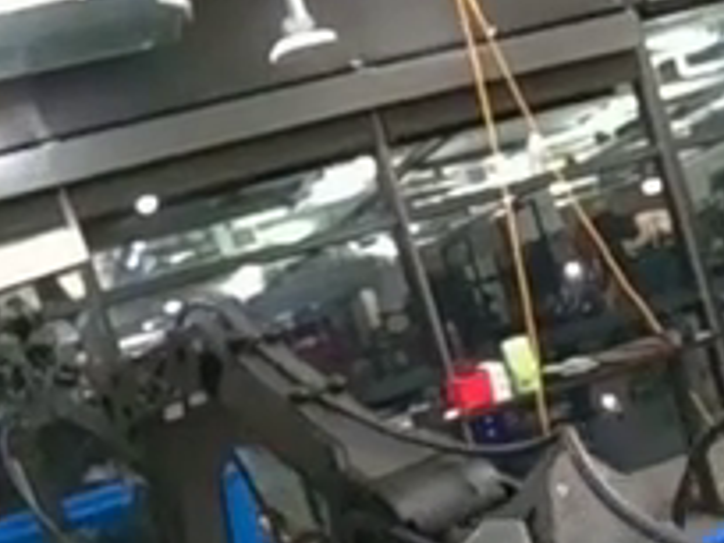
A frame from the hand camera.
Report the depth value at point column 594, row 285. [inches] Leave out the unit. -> 193.3
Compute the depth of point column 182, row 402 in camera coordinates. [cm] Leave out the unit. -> 69.9
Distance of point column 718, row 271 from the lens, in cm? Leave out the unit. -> 498.3
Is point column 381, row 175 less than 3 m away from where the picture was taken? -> No
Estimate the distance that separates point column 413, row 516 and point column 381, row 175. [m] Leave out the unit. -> 4.395
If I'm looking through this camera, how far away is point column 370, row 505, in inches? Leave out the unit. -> 21.2
